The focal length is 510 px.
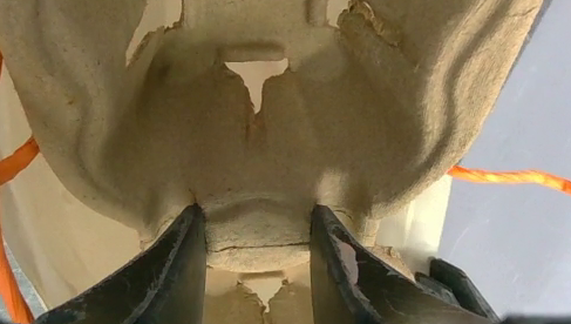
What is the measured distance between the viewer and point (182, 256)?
0.104m

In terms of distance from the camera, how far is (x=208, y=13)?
0.482 feet

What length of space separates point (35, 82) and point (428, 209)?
145 mm

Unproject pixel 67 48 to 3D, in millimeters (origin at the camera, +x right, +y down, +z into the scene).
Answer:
(-48, -25, 109)

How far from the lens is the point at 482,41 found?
4.43 inches

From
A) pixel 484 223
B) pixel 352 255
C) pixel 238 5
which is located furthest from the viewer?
pixel 484 223

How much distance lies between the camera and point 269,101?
6.03 inches

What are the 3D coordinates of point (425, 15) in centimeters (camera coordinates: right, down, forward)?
(3.2, -3.3, 11.7)

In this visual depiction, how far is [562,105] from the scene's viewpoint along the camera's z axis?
711 millimetres

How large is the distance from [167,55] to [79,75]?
1.71 inches

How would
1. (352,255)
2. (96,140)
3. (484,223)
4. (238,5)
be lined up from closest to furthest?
1. (352,255)
2. (96,140)
3. (238,5)
4. (484,223)

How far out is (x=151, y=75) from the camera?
0.497 feet

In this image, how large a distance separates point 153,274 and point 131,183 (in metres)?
0.051

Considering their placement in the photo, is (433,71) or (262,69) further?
(262,69)

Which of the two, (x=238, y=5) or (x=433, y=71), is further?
(x=238, y=5)

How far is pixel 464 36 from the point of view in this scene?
113 millimetres

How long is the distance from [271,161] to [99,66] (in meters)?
0.054

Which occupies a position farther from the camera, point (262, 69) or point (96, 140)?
point (262, 69)

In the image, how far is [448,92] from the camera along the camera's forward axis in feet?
0.399

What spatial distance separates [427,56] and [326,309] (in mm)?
61

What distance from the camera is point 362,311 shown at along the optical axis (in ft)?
0.251

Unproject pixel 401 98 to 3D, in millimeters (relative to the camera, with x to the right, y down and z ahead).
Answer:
(29, -16, 131)

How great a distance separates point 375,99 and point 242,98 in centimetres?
4.0
